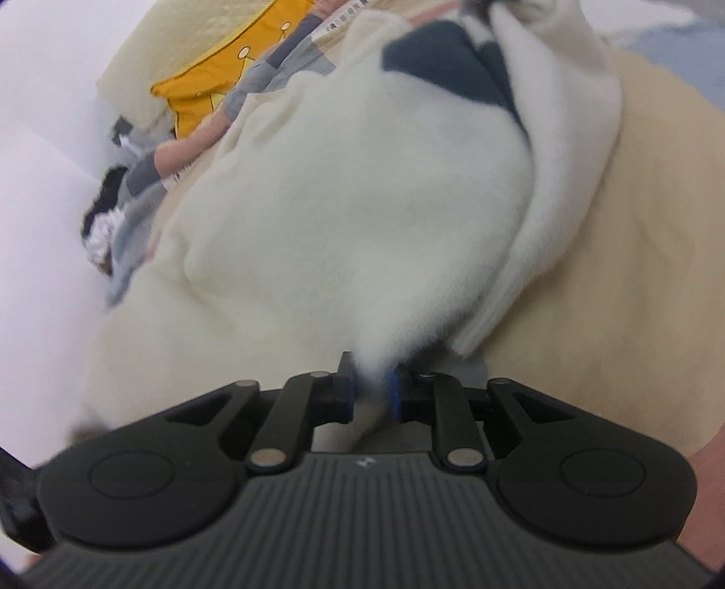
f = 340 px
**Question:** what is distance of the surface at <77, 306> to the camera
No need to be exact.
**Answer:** ~100 centimetres

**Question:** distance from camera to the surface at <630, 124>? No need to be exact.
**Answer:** ~15 centimetres

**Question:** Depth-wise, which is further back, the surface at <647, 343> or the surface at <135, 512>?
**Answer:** the surface at <647, 343>

